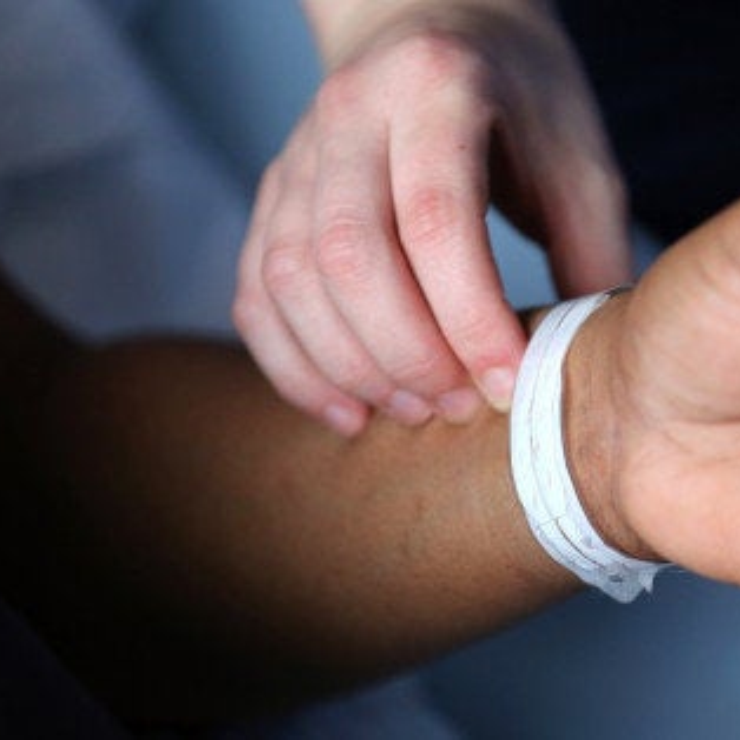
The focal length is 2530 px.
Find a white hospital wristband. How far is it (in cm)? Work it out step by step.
Pixel: (552, 463)
Edge pixels: (538, 326), (592, 585)
Size in the image = √((592 - 538)² + (585 - 326)²) = 265 px
True size ≈ 6.3 cm
Distance from the camera = focal length · true size / size in the image = 2530 · 6.3 / 265 = 60.1 cm
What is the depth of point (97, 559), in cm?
70.6
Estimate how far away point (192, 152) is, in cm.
85.2
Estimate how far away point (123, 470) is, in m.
0.705
